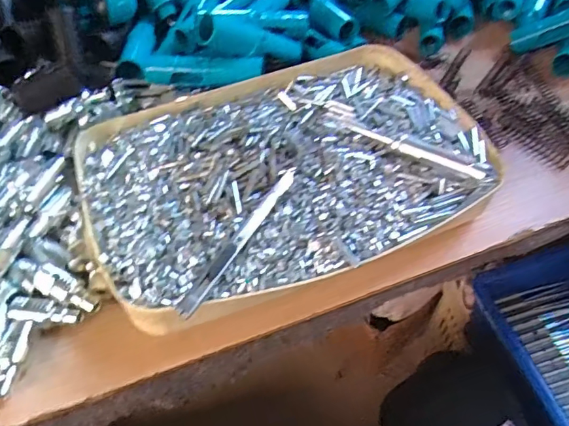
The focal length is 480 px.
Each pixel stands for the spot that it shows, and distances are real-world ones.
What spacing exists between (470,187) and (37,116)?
0.42 m

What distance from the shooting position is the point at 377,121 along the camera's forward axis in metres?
0.45

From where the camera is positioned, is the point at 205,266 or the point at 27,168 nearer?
the point at 205,266

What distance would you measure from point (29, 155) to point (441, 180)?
0.38m

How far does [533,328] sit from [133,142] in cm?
50.9

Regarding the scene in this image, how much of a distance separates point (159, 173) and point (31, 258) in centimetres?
12.7

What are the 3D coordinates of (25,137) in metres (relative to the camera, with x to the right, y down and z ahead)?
(-0.252, -0.073, 0.460)

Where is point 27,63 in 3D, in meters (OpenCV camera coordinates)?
(-0.272, -0.158, 0.503)

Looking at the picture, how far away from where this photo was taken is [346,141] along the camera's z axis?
0.42 meters

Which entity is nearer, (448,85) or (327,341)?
(448,85)

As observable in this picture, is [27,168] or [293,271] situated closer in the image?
[293,271]

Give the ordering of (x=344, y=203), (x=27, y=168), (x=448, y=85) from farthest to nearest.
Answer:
(x=448, y=85)
(x=27, y=168)
(x=344, y=203)

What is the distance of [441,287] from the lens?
789 mm

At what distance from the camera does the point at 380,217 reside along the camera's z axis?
0.38m

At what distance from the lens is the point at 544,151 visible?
18.86 inches

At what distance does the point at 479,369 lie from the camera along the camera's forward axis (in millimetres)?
545

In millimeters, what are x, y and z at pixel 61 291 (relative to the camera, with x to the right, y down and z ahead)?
(-167, 59, 353)

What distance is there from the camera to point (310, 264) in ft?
1.14

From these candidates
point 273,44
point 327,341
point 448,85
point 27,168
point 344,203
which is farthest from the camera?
point 327,341

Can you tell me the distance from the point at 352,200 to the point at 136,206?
0.17 m

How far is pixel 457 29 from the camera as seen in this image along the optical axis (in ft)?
2.01

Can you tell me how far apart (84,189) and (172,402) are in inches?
7.27

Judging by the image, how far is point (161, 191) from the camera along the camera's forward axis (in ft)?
1.23
